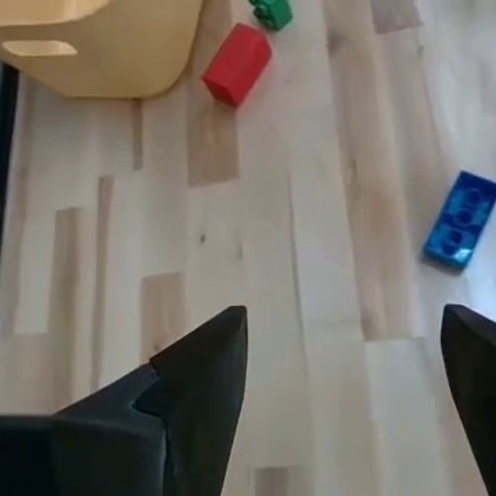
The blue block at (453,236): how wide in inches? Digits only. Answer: 1.2
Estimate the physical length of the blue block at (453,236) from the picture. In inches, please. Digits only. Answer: 2.6
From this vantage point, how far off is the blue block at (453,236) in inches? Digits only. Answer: 12.4
